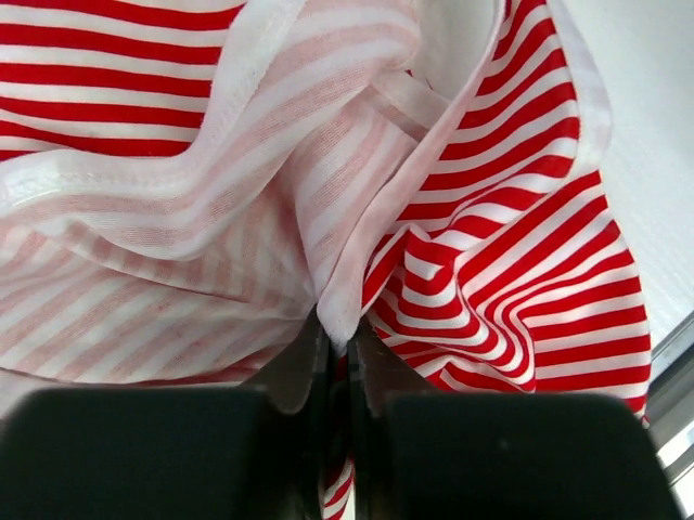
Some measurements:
Please tell me the depth of the striped fabric at [488, 249] as seen from the camera.
13.3 cm
Estimate the distance between the camera and the surface at [209, 170].
12.1 cm
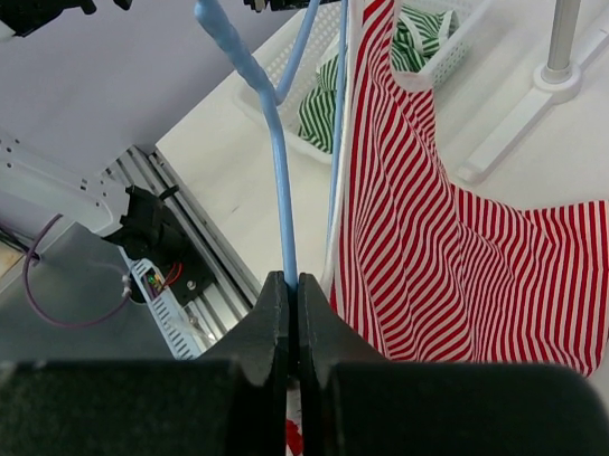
Please tell me the depth of the surface at [111, 200] as seen from the camera.
57.8 cm
Estimate the distance between the camera and the surface at [278, 301].
11.2 cm
